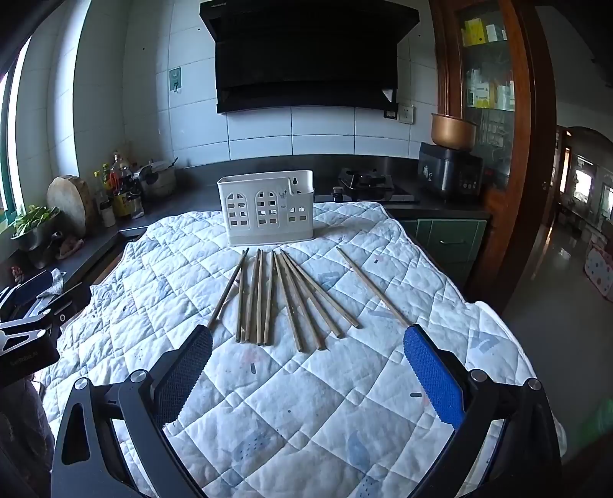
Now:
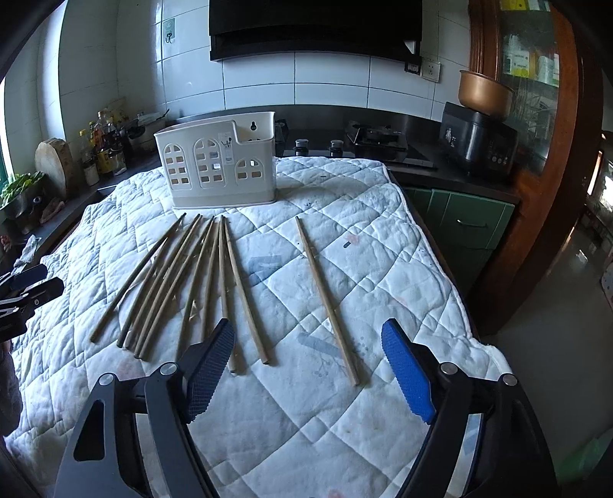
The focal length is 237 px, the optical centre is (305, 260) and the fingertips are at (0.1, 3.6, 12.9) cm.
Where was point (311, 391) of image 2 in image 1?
[387, 336]
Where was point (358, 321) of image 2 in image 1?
[398, 300]
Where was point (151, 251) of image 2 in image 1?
[233, 276]
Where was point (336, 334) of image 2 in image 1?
[390, 307]
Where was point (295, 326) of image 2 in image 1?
[364, 307]
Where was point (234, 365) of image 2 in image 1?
[338, 332]
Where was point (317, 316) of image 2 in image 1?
[374, 301]
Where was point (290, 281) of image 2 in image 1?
[350, 284]
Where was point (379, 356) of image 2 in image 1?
[416, 315]
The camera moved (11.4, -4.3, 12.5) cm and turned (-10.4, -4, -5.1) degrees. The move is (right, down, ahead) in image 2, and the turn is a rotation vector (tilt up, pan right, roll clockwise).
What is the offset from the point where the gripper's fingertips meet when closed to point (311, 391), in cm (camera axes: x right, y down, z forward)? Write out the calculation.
Same point in image 1: (387, 336)
Lens distortion: significant, but it mostly cancels in the depth
With the camera's turn undone = (387, 336) rotated by (10.4, 4, 5.1) degrees = (397, 300)
Shift in y = 300 − 391 = -91 px
Pixels from centre = 300 − 260 = 40 px
Depth = (focal length × move down − pixels from centre × move ahead) ÷ shift = (237 × (-4.3) − 40 × 12.5) ÷ (-91) = (-1019.1 − 500) ÷ (-91) = -1519.1 ÷ (-91) = 16.7 cm
Right of the camera ≈ 0.5 cm
Down from the camera ≈ 10.3 cm
From the fingertips = (right, down, depth) − fingertips = (0.5, 10.3, 16.7) − (0.1, 3.6, 12.9) = (0.4, 6.7, 3.8) cm
Between the fingers? no
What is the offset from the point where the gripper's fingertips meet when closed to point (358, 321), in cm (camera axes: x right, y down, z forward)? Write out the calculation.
Same point in image 1: (398, 300)
Lens distortion: too large to triangulate
Estimated depth ≈ 20.8 cm
Right of the camera ≈ 4.8 cm
Down from the camera ≈ 5.5 cm
From the fingertips = (right, down, depth) − fingertips = (4.8, 5.5, 20.8) − (0.1, 3.6, 12.9) = (4.7, 1.9, 7.9) cm
Between the fingers? no
